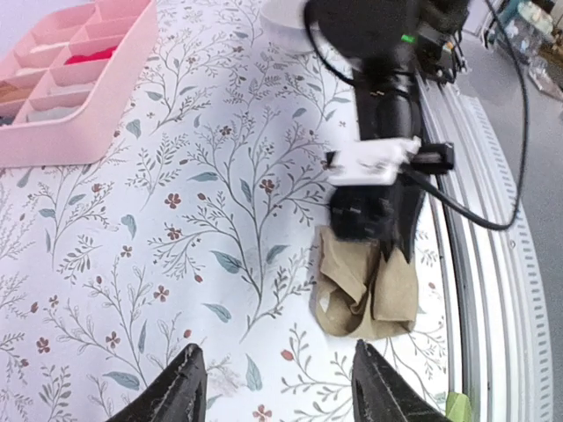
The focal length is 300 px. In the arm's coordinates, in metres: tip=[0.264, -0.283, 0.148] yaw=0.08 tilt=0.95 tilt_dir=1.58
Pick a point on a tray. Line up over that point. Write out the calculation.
Tray: pixel (76, 138)
Where the gripper would land: (264, 358)
Offset right in the image: about -0.194 m
Offset up in the image: about 0.180 m
Image right, in the arm's axes = (cos(yaw), sin(yaw)) = (cos(0.08), sin(0.08)) = (0.997, 0.080)
Image up, in the arm's axes = (-sin(yaw), cos(yaw)) = (-0.080, 0.997)
Move = offset right * image right + offset up * image up = -0.194 * (0.997, 0.080) + 0.180 * (-0.080, 0.997) = (-0.208, 0.164) m
New position = tip + move = (0.264, -0.283) + (-0.208, 0.164) = (0.056, -0.119) m
Length of the move = sqrt((-0.208)^2 + 0.164^2) = 0.265 m
Already lined up (within 0.02 m)? 0.265 >= 0.02, so no
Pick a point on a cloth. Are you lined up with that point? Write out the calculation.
Cloth: pixel (366, 294)
Where the gripper would land: (264, 358)
Offset right in the image: about 0.086 m
Offset up in the image: about 0.051 m
Image right, in the arm's axes = (cos(yaw), sin(yaw)) = (cos(0.08), sin(0.08)) = (0.997, 0.080)
Image up, in the arm's axes = (-sin(yaw), cos(yaw)) = (-0.080, 0.997)
Move = offset right * image right + offset up * image up = 0.086 * (0.997, 0.080) + 0.051 * (-0.080, 0.997) = (0.082, 0.058) m
New position = tip + move = (0.264, -0.283) + (0.082, 0.058) = (0.346, -0.225) m
Length of the move = sqrt(0.082^2 + 0.058^2) = 0.100 m
Lined up (within 0.02 m)? 0.100 >= 0.02, so no
